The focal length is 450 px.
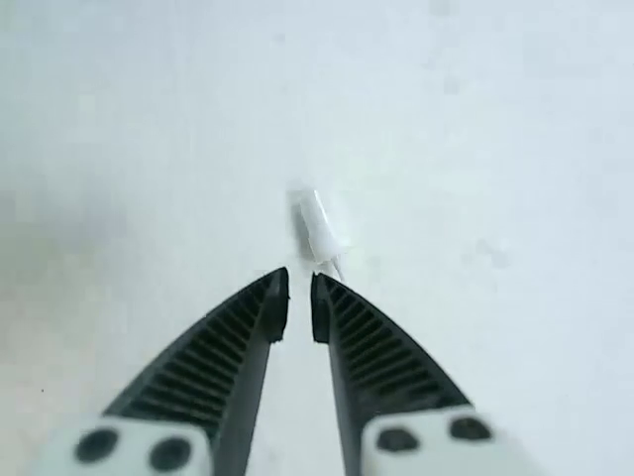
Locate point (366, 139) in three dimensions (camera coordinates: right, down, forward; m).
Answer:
(0.036, -0.061, 0.298)

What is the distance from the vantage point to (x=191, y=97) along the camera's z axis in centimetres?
28.0

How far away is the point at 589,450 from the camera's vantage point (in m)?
0.287

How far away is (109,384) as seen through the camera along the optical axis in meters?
0.241

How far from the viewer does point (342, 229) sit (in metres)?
0.280

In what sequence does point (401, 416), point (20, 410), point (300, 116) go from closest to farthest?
point (401, 416) < point (20, 410) < point (300, 116)

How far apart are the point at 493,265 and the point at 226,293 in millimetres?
174

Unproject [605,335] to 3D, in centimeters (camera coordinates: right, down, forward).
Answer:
(19.9, 7.0, 30.4)

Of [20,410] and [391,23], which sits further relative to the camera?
[391,23]

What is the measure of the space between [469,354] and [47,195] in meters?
0.266

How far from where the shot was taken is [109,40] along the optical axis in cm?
27.8

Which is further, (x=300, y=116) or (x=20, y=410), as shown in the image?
(x=300, y=116)

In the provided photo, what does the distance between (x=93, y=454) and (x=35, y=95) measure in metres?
0.256

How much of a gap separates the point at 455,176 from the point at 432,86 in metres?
0.066

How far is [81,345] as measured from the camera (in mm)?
242

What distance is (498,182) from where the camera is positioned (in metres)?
0.310

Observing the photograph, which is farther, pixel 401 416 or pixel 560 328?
pixel 560 328

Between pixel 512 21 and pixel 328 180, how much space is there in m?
0.195

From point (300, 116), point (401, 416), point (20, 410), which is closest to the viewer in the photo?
point (401, 416)

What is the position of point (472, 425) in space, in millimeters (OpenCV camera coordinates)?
(28, 34, 79)

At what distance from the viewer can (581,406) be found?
0.955ft

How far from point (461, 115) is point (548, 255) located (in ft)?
0.370

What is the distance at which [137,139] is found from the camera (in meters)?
0.268
